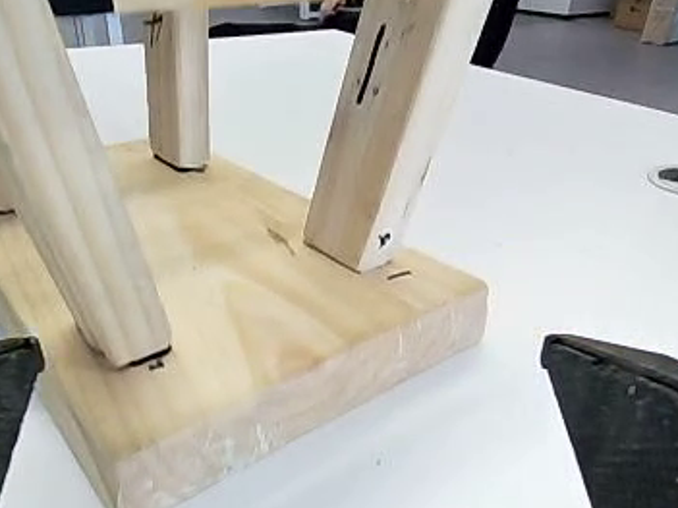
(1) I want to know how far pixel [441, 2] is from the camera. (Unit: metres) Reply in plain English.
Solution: From the viewpoint of this photo, pixel [441, 2] is 0.178 m away.
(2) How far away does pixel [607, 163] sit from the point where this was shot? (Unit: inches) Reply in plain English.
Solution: Looking through the camera, pixel [607, 163] is about 15.7 in away.
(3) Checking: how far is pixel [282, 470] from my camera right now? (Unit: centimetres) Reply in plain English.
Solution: From where the picture was taken, pixel [282, 470] is about 16.3 cm away.
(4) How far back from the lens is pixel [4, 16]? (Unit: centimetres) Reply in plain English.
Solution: The depth of pixel [4, 16] is 10.7 cm.
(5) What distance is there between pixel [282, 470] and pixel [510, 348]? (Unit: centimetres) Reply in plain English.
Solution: The distance of pixel [282, 470] from pixel [510, 348] is about 10.2 cm.
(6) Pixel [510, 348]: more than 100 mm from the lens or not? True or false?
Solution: True
